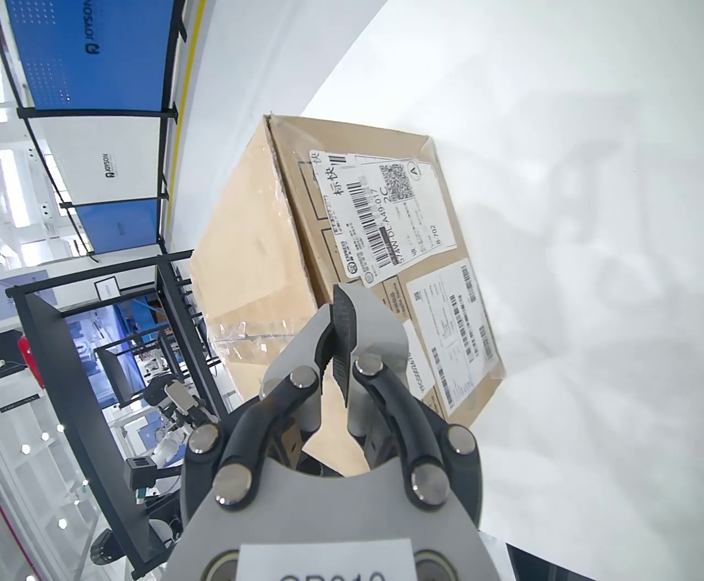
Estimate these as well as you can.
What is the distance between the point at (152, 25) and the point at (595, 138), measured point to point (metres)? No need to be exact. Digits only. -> 2.60
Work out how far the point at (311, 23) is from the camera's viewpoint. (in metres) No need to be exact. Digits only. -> 0.98
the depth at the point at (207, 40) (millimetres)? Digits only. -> 1580
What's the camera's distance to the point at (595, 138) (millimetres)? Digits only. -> 153
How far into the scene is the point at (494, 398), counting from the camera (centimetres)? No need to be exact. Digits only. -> 27
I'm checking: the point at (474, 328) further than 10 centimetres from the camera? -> Yes
